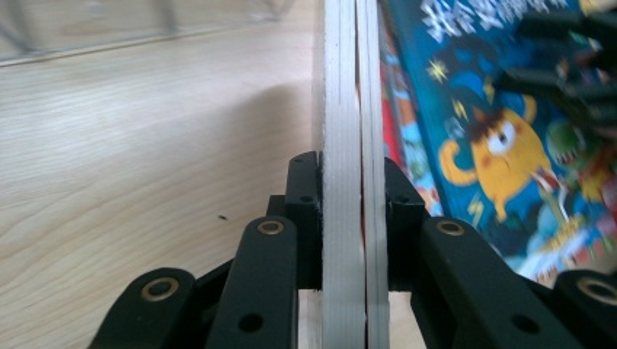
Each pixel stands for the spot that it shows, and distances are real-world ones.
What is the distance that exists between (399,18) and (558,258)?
250 mm

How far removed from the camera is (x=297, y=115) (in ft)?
0.78

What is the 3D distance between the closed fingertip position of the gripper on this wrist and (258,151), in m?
0.12

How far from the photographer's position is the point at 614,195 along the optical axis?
307 mm

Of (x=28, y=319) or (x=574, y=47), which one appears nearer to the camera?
(x=28, y=319)

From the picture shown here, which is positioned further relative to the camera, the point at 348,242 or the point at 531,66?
the point at 531,66

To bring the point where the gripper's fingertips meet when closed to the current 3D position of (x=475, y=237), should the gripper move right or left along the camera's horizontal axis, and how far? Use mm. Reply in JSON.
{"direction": "right", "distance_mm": 27}

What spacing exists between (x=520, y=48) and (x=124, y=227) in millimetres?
342

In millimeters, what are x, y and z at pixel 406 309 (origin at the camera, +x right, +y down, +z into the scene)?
(81, 111, 260)

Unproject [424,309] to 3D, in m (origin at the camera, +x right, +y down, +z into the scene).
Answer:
(0.027, 0.032, 0.074)

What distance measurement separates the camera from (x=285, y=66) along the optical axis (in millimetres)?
235

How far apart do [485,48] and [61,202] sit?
32.7cm

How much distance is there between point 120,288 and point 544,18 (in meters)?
0.37

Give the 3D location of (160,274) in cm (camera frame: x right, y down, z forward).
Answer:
(-2.9, 2.0, 6.3)

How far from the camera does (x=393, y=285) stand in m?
0.09

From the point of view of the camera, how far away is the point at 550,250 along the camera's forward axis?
0.28 meters

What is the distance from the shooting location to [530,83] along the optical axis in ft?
0.78

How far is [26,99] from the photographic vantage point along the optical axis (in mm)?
183

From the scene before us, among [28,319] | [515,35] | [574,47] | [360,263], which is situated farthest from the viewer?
[574,47]

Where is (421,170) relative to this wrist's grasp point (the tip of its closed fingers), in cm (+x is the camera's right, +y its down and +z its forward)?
(7.8, -0.5, 13.3)

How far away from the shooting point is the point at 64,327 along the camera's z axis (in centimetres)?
18.5

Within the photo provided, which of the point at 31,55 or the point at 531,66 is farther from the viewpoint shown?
the point at 531,66

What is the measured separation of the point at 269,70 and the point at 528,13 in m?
0.21

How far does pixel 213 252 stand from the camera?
21.4 cm

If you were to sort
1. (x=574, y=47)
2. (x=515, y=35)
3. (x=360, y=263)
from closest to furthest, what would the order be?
(x=360, y=263)
(x=515, y=35)
(x=574, y=47)

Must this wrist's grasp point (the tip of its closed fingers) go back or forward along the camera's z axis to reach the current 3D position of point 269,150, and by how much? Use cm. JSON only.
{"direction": "forward", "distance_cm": 11.7}

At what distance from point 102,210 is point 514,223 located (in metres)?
0.31
